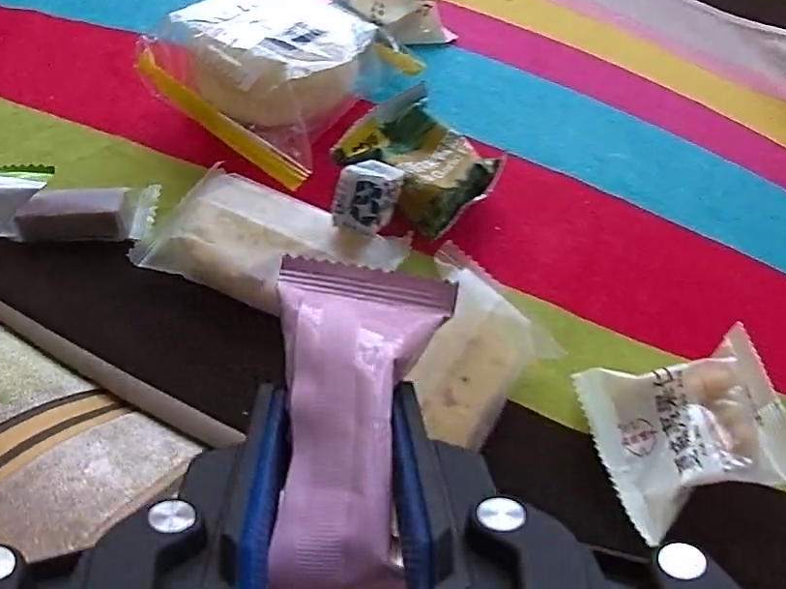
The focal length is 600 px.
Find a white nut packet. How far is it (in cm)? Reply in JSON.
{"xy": [694, 413], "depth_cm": 17.2}
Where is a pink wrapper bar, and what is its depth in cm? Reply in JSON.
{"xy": [346, 444], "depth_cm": 9.8}
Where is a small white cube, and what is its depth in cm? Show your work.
Position in the image: (364, 195)
Edge pixels: (336, 187), (396, 206)
Size in pixels = √((396 - 336)² + (206 - 187)²) = 63 px
True size ≈ 2.0 cm
Depth = focal length · true size / size in pixels = 600 · 2.0 / 63 = 19.0 cm
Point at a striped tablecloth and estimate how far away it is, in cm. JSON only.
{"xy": [631, 28], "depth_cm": 32.7}
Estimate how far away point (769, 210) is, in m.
0.252
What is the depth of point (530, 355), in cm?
17.7
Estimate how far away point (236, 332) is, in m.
0.193
